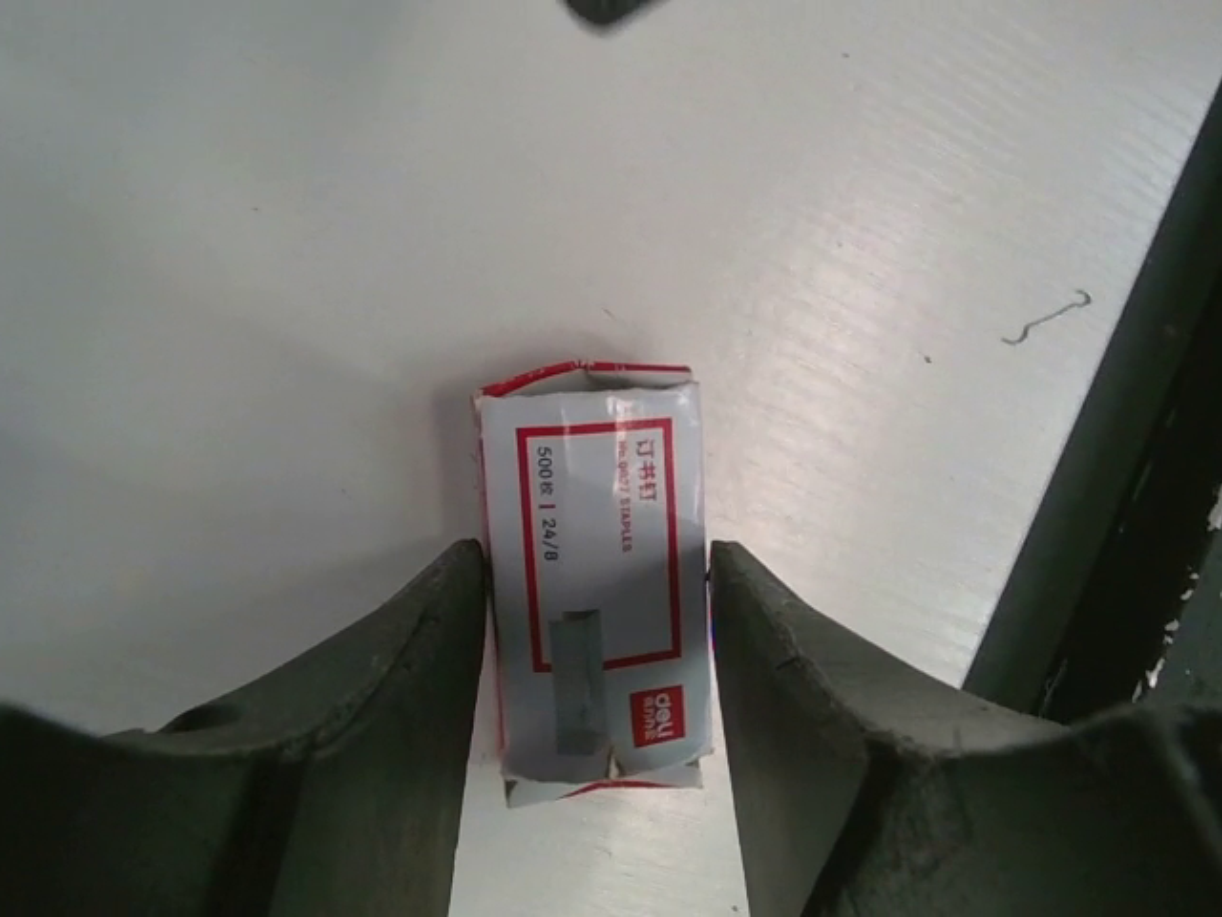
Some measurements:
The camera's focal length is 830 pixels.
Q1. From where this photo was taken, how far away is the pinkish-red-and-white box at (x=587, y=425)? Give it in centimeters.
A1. Somewhere near 13.2 cm.

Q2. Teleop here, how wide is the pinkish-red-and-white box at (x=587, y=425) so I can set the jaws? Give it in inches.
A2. I'd put it at 1.4 in.

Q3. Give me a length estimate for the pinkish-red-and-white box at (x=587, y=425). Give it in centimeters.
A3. Probably 7.2 cm.

